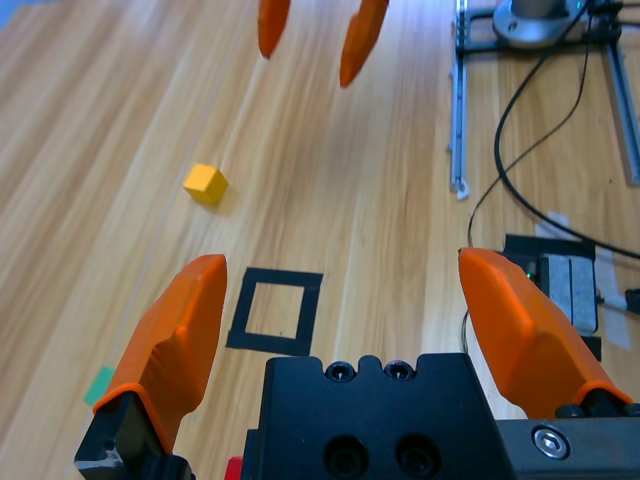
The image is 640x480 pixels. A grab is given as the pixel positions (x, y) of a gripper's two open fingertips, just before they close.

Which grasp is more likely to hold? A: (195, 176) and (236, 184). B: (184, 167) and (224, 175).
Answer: A

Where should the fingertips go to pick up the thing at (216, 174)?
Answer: [[182, 195], [238, 175]]

